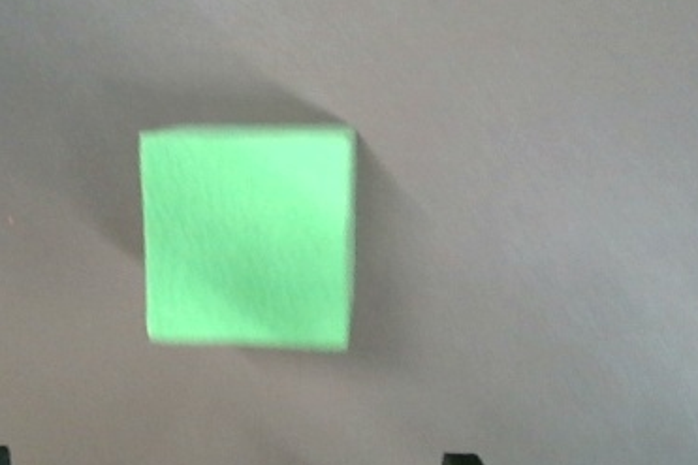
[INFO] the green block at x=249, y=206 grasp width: 5.9 centimeters
